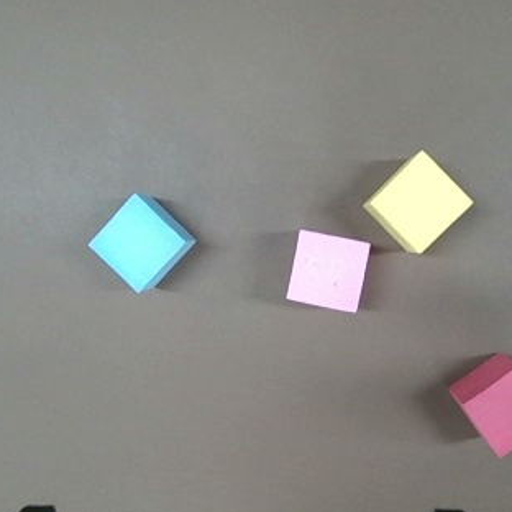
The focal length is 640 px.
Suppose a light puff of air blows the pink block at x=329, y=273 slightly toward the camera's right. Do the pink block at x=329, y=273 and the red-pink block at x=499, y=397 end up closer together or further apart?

closer together

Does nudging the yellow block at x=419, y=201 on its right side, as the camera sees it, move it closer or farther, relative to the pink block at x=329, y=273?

closer

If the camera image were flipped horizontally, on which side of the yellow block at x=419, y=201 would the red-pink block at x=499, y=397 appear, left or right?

left

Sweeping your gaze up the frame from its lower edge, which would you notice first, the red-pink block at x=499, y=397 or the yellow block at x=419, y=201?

the red-pink block

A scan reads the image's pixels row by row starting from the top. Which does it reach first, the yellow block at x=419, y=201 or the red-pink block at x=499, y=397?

the yellow block

